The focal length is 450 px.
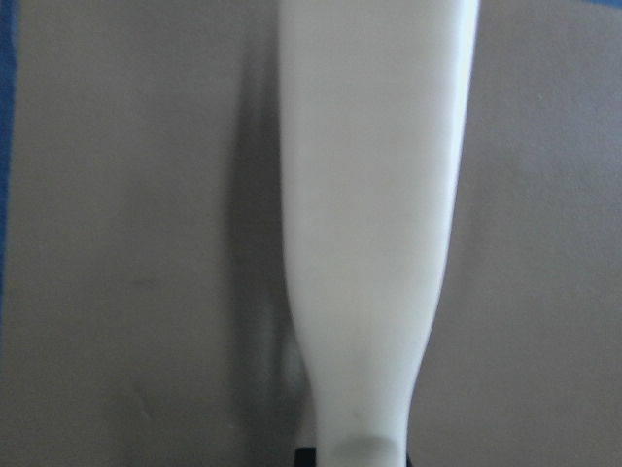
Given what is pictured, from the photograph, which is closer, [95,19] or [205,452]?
[95,19]

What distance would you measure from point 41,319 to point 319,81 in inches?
7.14

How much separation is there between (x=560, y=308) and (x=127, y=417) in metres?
0.235

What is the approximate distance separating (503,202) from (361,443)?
0.511 feet

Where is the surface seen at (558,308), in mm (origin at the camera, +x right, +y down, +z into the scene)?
(133, 42, 243)

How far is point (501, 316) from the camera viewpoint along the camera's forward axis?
0.241 m

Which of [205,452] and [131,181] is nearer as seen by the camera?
[131,181]

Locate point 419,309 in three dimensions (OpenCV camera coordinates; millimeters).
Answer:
(30, 22, 125)

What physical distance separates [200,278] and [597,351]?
22.0cm

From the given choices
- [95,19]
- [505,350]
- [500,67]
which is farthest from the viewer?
[505,350]

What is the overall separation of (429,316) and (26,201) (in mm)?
186

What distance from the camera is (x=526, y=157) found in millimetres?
227

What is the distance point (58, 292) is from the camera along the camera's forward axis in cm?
21.5

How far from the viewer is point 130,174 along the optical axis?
0.687 feet

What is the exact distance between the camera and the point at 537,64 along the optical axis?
0.219 meters

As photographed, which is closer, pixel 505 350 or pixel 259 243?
pixel 259 243

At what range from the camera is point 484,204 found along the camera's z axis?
0.752 feet

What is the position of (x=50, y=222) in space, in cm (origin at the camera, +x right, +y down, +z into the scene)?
(-12.2, -0.5, 20.9)

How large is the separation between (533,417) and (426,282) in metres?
0.181

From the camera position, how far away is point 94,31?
0.198m

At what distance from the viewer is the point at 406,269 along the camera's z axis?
124mm

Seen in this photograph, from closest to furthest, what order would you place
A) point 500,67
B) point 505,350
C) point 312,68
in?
1. point 312,68
2. point 500,67
3. point 505,350

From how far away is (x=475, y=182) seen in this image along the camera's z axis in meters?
0.227
